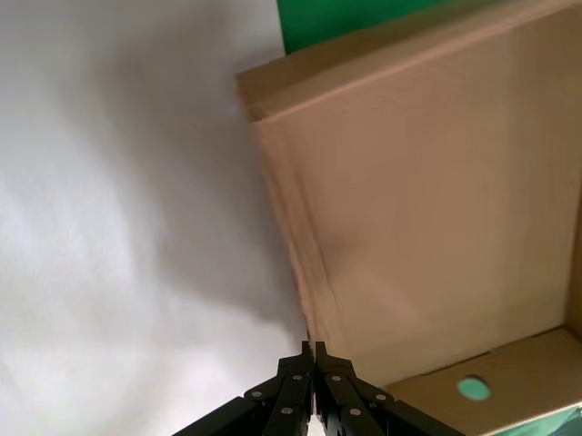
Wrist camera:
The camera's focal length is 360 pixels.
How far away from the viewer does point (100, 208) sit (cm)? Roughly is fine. 17 centimetres
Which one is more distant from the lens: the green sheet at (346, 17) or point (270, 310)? Point (270, 310)
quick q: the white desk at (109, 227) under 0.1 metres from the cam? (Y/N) N
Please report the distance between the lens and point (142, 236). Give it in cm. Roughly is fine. 18 centimetres
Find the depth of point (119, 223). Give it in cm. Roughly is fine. 17 centimetres
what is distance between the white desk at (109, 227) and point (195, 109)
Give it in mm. 70 millimetres
